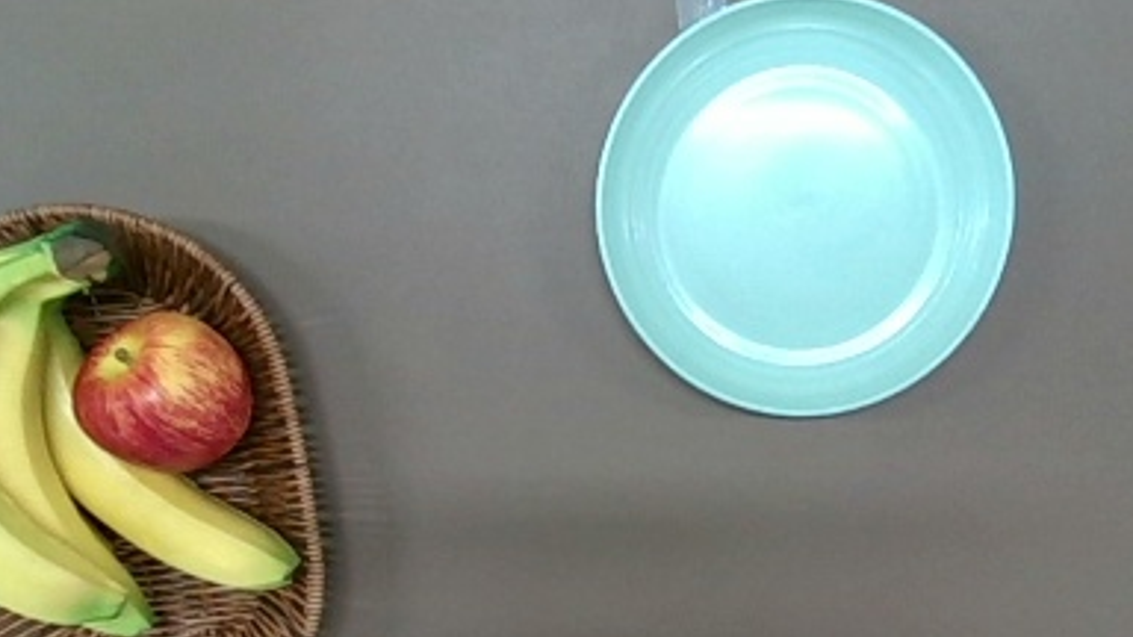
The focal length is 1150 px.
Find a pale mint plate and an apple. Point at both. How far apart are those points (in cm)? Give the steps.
Pale mint plate: pixel (806, 166), depth ~ 55.3 cm
Apple: pixel (163, 387), depth ~ 51.3 cm
Gap in the image plane ~ 31.4 cm
Depth gap = 55.3 - 51.3 = 4.0 cm
Distance = sqrt(gap in the image plane**2 + depth gap**2) = sqrt(31.4**2 + 4.0**2) = 31.7 cm
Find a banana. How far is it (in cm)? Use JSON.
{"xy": [190, 529], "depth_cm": 55.2}
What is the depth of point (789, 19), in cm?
53.0
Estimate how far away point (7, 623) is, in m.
0.589
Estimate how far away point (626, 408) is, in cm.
58.6
